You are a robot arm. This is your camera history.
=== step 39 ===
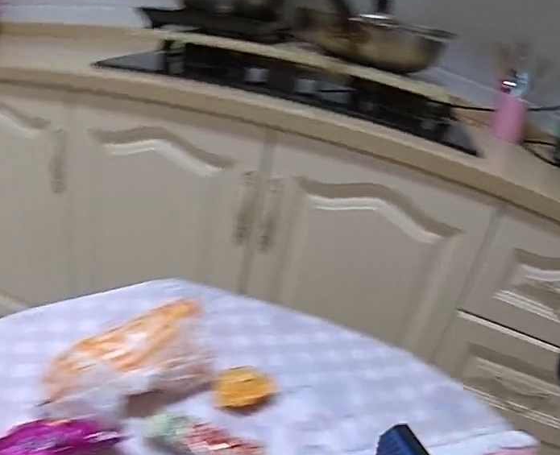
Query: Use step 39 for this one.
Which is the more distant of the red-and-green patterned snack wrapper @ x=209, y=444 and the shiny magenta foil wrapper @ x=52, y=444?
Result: The red-and-green patterned snack wrapper.
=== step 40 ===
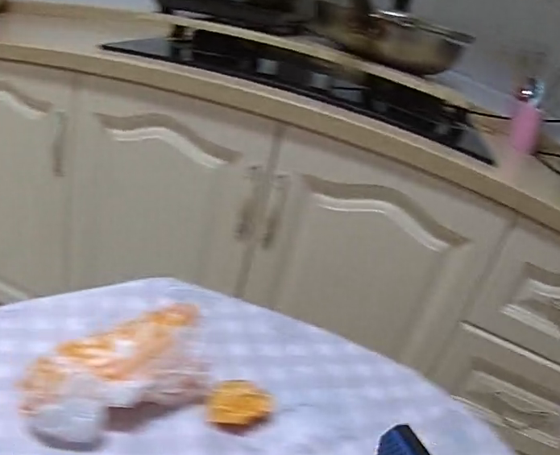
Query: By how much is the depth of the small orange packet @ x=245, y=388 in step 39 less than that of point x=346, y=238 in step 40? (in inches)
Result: 20.3in.
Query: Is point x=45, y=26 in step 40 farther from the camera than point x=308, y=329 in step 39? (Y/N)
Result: Y.
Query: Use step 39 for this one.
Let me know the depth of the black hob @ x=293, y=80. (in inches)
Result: 35.7in.
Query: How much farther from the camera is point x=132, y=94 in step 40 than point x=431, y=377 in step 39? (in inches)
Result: 17.7in.
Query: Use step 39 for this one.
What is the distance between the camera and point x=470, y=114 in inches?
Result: 47.5in.
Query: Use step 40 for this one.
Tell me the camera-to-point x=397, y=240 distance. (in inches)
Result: 32.4in.
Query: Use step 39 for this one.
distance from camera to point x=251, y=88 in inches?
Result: 35.0in.
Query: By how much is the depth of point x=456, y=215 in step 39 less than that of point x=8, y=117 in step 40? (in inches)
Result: 4.9in.
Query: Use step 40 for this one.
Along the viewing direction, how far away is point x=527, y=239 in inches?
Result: 29.7in.
